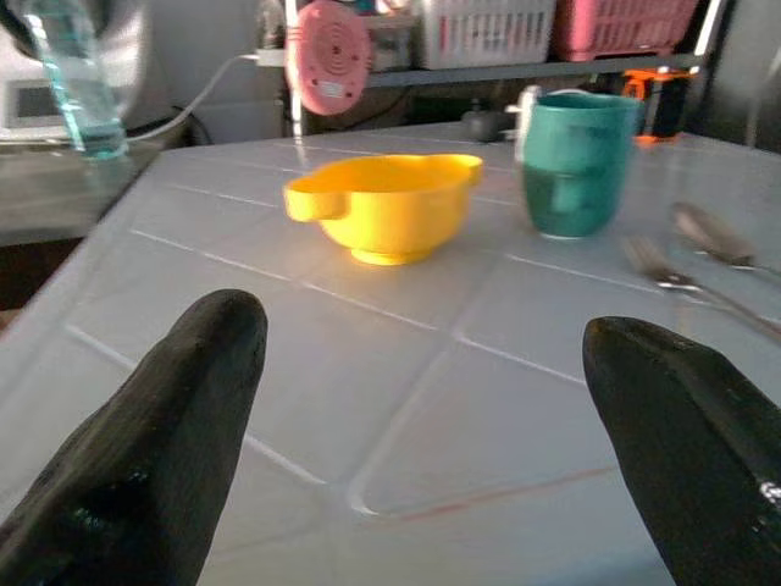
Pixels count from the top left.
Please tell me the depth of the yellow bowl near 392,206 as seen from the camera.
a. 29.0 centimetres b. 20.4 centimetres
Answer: a
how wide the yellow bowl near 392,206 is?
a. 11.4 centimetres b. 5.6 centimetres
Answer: a
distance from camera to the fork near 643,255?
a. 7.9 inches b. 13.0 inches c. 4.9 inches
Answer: b
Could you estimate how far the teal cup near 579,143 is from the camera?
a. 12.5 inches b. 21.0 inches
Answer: a
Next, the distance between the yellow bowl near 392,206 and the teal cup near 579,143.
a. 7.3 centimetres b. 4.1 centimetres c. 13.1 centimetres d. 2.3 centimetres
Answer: c
